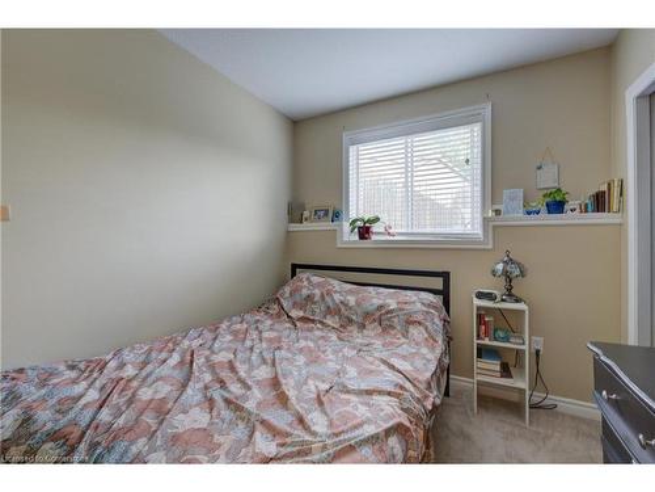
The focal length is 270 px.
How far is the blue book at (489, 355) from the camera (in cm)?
194.9
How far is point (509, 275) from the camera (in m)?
1.896
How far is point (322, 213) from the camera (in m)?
2.891
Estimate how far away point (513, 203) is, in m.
2.033
